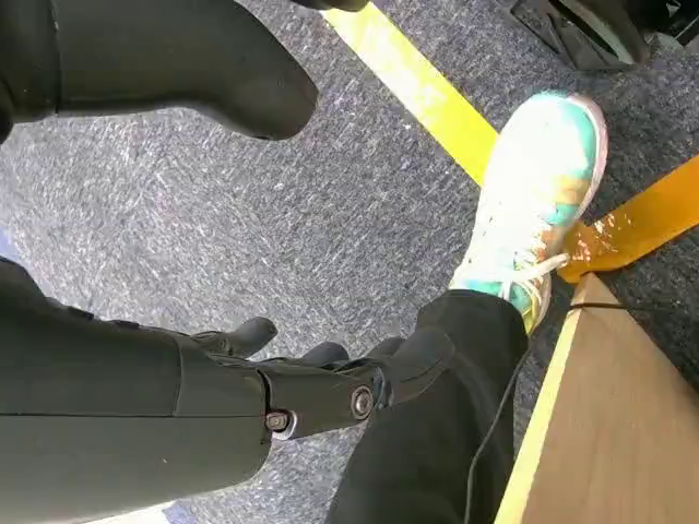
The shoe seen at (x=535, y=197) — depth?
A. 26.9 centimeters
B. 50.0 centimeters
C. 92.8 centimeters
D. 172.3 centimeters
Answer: B
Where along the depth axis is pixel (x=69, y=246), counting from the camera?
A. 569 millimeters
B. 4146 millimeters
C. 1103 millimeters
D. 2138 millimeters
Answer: C
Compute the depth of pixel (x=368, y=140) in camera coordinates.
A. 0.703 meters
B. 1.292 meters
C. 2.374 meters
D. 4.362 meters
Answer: A
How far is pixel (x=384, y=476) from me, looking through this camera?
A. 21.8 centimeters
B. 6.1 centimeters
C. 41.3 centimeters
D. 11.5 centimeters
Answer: C
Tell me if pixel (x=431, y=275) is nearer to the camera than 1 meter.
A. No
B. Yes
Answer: B
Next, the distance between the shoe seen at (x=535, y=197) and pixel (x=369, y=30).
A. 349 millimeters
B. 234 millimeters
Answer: A
